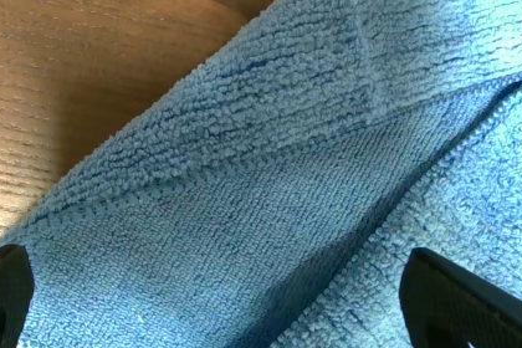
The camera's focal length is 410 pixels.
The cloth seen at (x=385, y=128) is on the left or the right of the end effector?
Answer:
My answer: right.
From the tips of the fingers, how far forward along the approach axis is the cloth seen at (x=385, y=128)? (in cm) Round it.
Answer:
About 5 cm along the axis.
